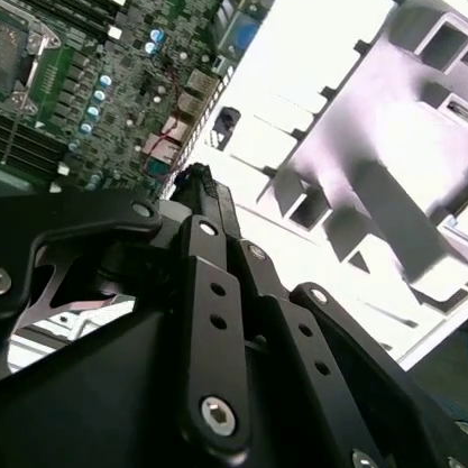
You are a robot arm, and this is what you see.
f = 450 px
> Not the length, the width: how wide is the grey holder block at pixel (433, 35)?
5.1 cm, roughly.
